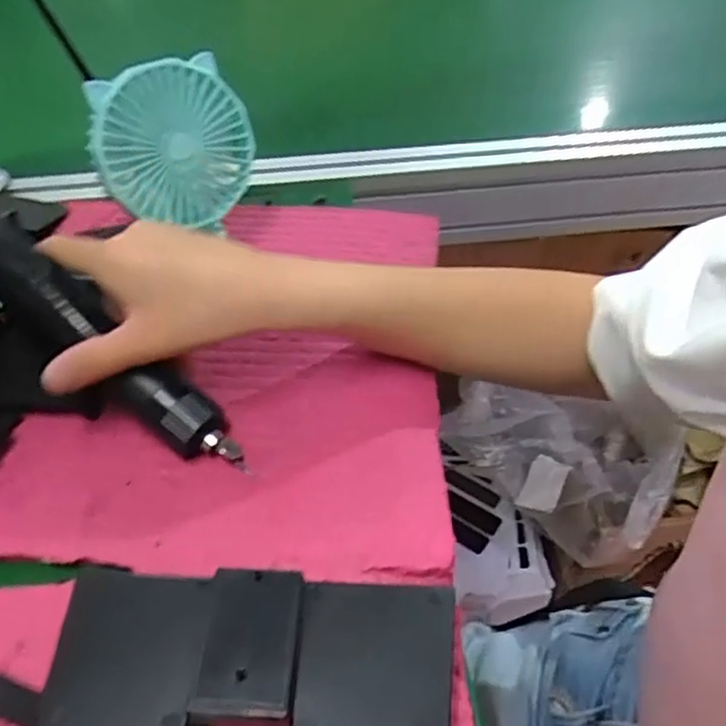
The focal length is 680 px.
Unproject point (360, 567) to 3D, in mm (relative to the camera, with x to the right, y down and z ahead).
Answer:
(-2, 96, 318)

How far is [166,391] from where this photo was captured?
14.01 inches

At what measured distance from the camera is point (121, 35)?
127.0cm

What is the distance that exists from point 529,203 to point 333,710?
475 millimetres

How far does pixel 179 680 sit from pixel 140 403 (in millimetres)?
148

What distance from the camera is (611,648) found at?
1.425 ft

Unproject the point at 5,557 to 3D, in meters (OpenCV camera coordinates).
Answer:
(-0.176, 0.096, 0.327)

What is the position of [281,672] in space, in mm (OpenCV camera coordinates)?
(-32, 121, 262)

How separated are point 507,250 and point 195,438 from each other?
39.5 centimetres

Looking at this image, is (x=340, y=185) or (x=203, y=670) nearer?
(x=203, y=670)

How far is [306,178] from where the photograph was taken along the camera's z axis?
1.875ft

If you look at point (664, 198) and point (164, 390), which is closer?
point (164, 390)

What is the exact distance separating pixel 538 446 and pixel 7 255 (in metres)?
0.728

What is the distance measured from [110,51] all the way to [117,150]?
1089 millimetres

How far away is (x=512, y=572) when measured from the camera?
3.360 ft

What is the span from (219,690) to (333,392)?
17.8 cm

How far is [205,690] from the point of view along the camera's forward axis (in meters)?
0.258

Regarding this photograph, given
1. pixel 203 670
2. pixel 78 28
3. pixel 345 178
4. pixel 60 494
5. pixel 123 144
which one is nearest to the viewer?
pixel 203 670

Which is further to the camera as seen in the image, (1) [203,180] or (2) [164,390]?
(1) [203,180]

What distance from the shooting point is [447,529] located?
329 millimetres

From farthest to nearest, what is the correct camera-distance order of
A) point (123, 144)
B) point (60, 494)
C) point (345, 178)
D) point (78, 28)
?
point (78, 28)
point (345, 178)
point (123, 144)
point (60, 494)

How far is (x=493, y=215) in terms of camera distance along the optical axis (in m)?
0.615

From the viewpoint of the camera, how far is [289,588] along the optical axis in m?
0.287
